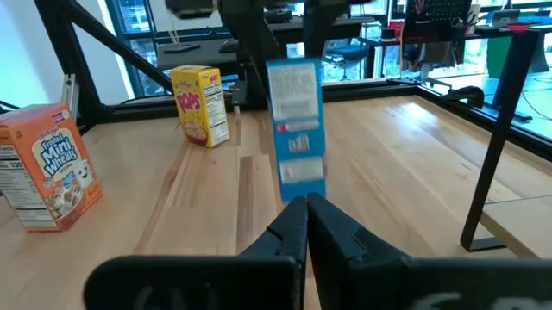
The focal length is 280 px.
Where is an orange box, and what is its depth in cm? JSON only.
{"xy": [50, 189], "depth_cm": 28.4}
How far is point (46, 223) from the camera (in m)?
0.29
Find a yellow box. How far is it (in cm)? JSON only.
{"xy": [196, 78], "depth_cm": 41.3}
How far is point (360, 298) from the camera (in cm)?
5.2
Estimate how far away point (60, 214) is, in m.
0.30
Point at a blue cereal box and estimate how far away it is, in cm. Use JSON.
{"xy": [294, 73], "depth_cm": 22.1}
